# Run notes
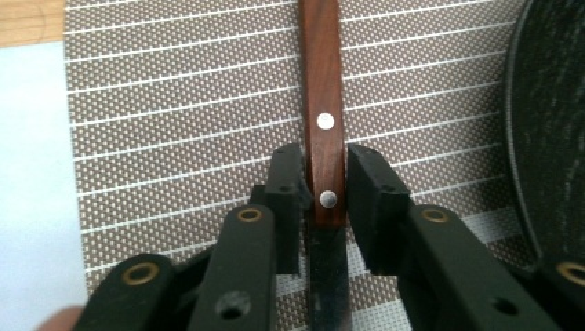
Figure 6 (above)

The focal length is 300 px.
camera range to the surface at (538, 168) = 10.0 cm
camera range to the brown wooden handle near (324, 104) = 9.8 cm
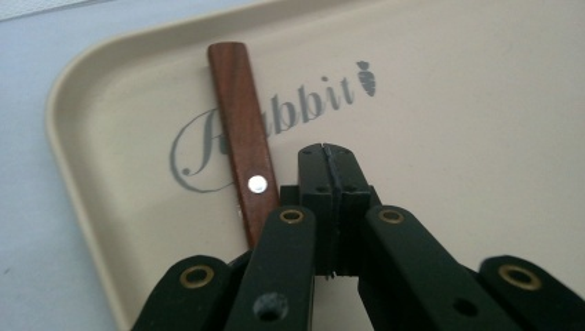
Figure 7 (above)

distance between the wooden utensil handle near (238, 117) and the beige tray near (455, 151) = 10.0 cm
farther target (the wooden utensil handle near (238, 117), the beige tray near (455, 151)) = the beige tray
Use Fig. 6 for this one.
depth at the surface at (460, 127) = 12.0 cm
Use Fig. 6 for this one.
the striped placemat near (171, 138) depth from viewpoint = 11.1 cm
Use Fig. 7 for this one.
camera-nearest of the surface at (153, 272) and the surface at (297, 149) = the surface at (153, 272)
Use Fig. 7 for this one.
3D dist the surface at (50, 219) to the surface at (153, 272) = 3.8 cm
